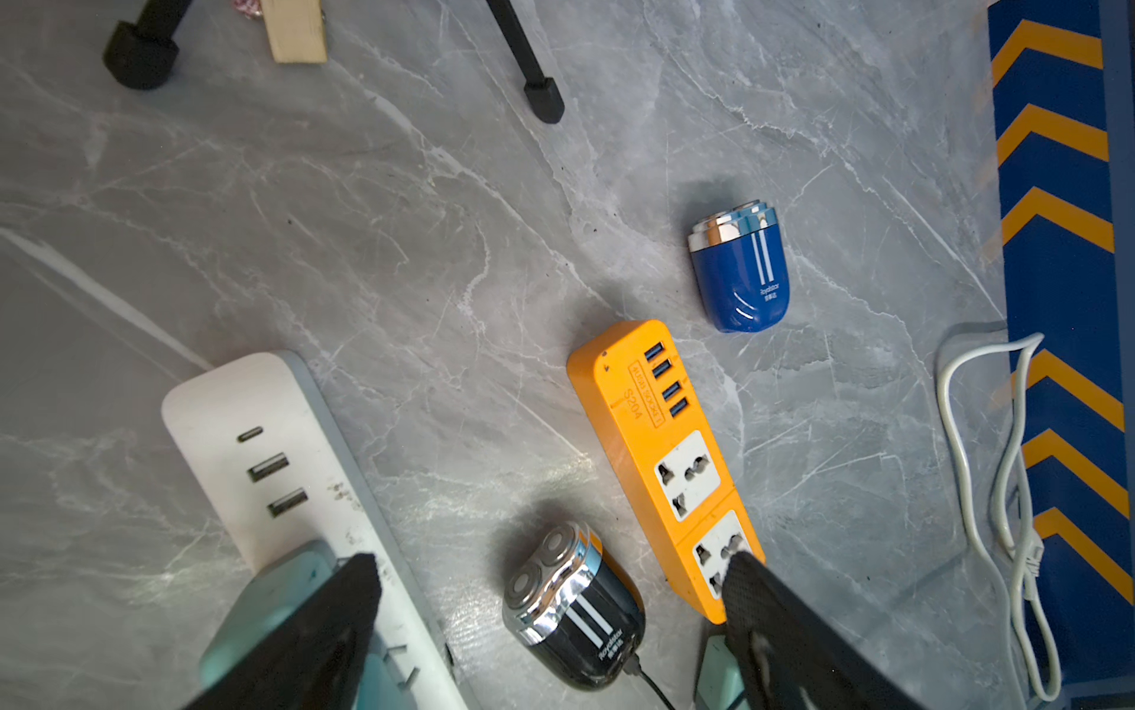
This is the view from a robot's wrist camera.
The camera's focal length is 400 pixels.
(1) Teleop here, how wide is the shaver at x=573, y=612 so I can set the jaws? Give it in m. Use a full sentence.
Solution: A gripper closing on the shaver at x=573, y=612 needs an opening of about 0.068 m.
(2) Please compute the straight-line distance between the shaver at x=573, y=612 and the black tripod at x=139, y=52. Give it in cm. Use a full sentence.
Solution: From the shaver at x=573, y=612 to the black tripod at x=139, y=52 it is 26.3 cm.
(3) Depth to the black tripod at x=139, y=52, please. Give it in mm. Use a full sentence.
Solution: The black tripod at x=139, y=52 sits 137 mm from the camera.
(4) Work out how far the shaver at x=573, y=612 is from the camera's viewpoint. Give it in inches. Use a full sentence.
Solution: The depth of the shaver at x=573, y=612 is 7.2 in.
